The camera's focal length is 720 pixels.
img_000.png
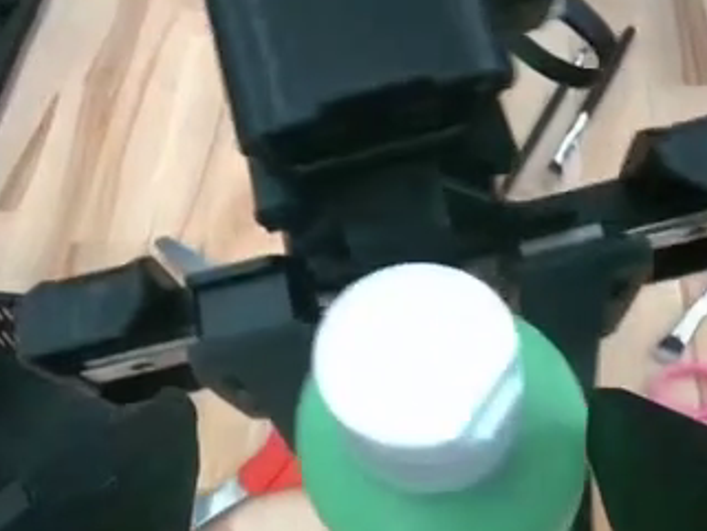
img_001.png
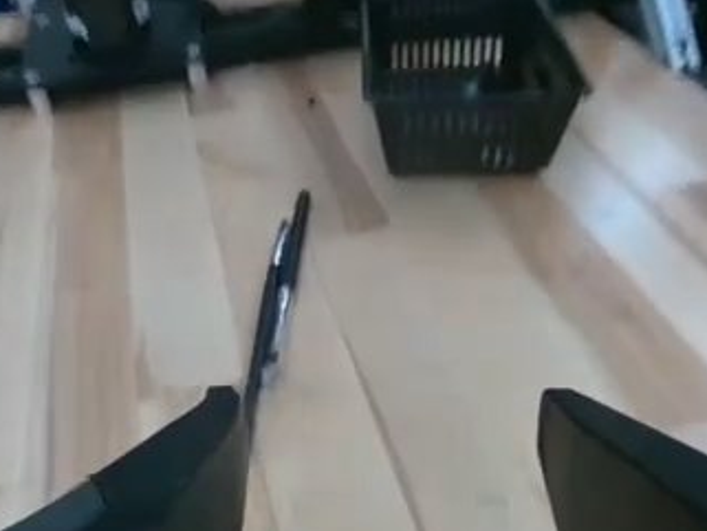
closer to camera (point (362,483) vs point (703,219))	point (362,483)
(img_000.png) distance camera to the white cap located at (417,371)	8.9 cm
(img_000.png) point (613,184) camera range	17.4 cm
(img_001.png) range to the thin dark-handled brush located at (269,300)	32.0 cm
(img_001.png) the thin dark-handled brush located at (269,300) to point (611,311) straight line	15.0 cm
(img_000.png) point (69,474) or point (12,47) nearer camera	point (69,474)
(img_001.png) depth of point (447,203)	37.8 cm
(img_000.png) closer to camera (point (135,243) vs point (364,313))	point (364,313)
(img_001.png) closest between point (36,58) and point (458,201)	point (458,201)
